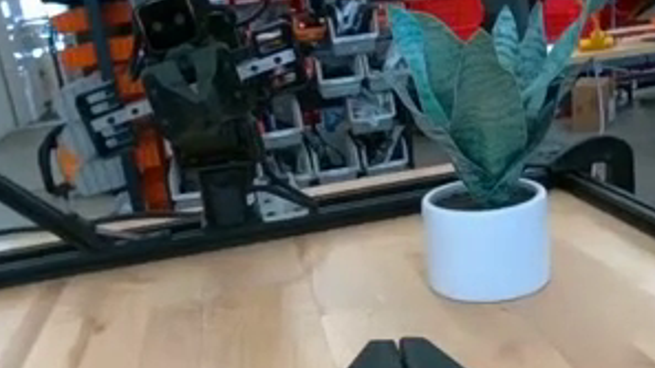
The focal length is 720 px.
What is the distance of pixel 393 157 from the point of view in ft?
7.616

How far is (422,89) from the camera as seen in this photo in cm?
52.2

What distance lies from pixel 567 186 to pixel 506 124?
0.293m

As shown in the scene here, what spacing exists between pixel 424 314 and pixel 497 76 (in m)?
0.176

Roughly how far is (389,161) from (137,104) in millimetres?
1766

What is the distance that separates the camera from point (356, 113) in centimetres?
229.8

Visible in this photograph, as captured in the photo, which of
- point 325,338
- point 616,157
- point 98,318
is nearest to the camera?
point 325,338

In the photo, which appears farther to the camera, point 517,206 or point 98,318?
point 98,318

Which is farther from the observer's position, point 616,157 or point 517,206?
point 616,157

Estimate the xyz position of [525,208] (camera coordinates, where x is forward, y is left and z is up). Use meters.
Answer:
(0.515, -0.143, -0.018)

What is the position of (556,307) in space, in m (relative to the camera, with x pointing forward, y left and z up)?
(0.500, -0.163, -0.088)

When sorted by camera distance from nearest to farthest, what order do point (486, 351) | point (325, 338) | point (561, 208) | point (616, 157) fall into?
point (486, 351) < point (325, 338) < point (561, 208) < point (616, 157)

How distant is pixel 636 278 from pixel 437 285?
5.76 inches

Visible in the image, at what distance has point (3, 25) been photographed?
488.1cm

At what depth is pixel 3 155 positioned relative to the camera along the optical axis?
14.639 ft

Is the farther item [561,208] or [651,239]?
[561,208]

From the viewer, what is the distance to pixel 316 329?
20.37 inches

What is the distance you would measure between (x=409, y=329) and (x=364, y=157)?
1834 mm

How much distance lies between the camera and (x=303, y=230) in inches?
28.83

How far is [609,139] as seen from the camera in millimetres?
778

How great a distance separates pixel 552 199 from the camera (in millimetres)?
725

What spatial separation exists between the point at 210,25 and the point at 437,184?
0.307 meters

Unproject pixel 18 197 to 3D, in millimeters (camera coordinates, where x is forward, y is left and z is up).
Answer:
(691, 299, -14)
